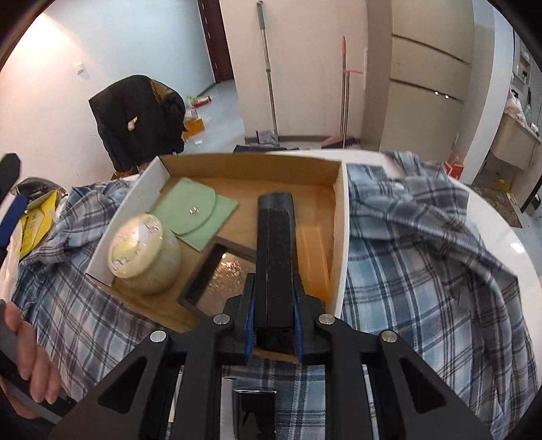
Need to know the nearer one: the green pouch @ (195, 211) or the spot at pixel (274, 48). Tell me briefly.

The green pouch @ (195, 211) is closest.

What is the distance between the round cream jar @ (143, 251) and the long black case @ (275, 250), measured point to point, in m? Tell me briefly.

It's about 0.120 m.

How far away does the orange block @ (313, 261) sit from the point where this was shot, in m? Tell me briefly.

Looks like 0.139 m.

Is the round cream jar @ (143, 251) more than 0.11 m from where the picture was taken?

yep

Which one's nearer, the long black case @ (275, 250) or the spot at pixel (111, 194)? Tell me briefly.

The long black case @ (275, 250) is closer.

Tell me which of the spot at pixel (192, 124) and the cardboard box @ (342, 237) sits nearer to the lens. Tell me briefly.

Closer: the cardboard box @ (342, 237)

